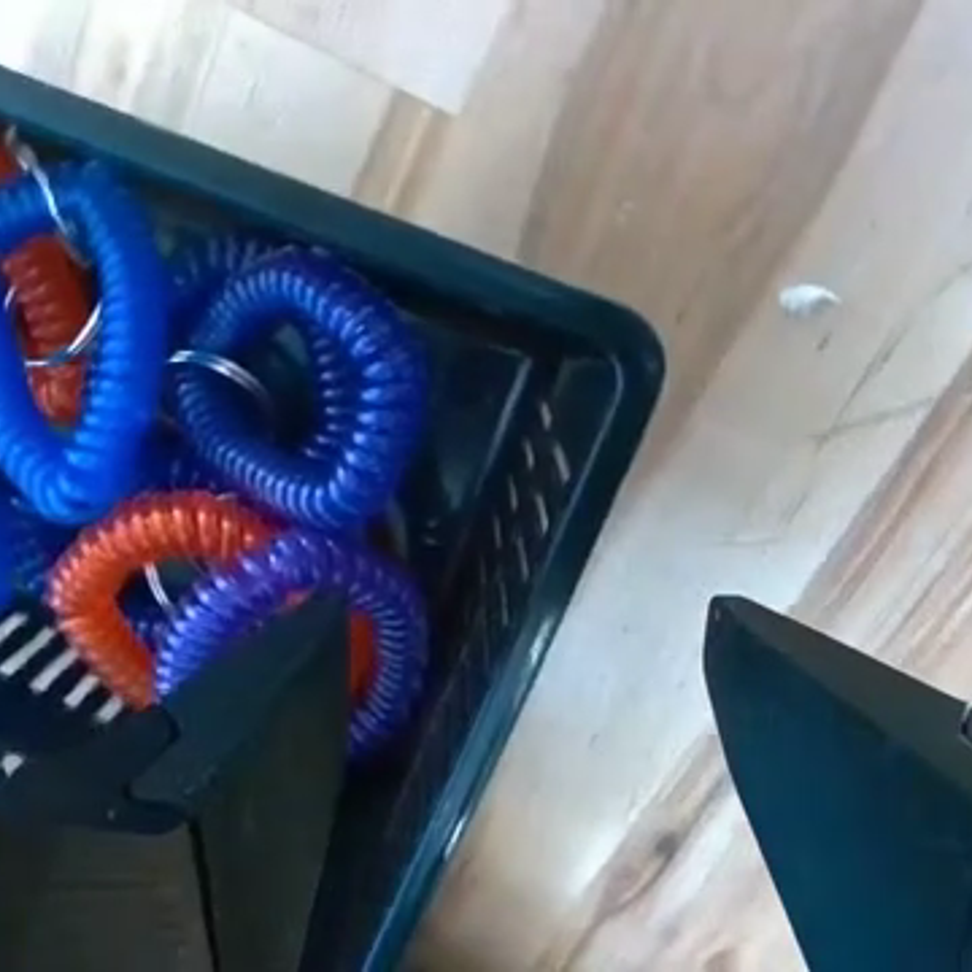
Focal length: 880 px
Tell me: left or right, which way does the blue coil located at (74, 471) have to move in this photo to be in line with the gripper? Right.
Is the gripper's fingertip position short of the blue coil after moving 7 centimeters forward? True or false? False.
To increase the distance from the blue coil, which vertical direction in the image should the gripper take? Down.
